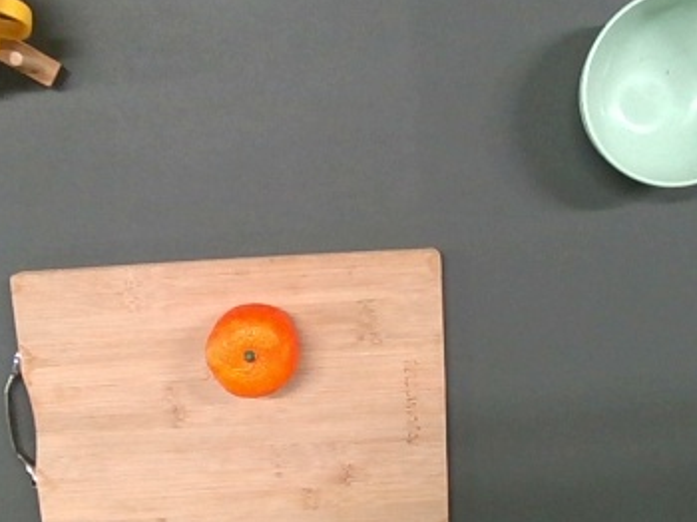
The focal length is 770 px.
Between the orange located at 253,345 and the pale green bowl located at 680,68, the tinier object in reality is the orange.
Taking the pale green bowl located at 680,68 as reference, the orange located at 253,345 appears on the left side in the photo.
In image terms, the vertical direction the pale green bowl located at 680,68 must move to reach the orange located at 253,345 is down.
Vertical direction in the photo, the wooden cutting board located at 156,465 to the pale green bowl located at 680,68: up.
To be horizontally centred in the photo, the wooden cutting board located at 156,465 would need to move right.
